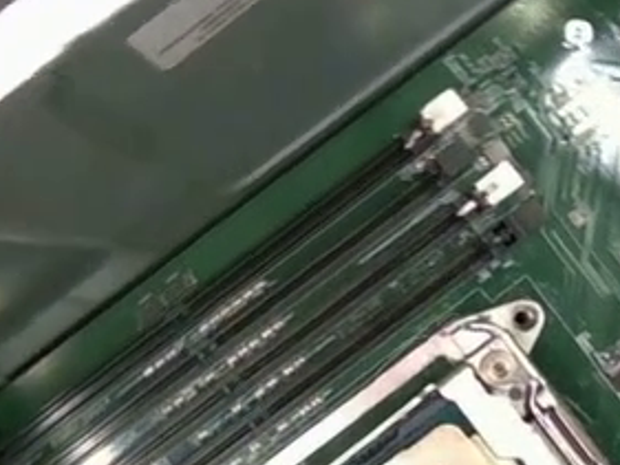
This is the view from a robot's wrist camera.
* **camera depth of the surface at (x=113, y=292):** 0.22 meters
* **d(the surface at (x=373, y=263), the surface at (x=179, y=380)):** 0.05 meters
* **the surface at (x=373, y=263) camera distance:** 0.21 meters
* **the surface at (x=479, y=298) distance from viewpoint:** 0.21 meters
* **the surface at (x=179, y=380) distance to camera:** 0.21 meters
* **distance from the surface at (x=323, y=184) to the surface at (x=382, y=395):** 0.05 meters
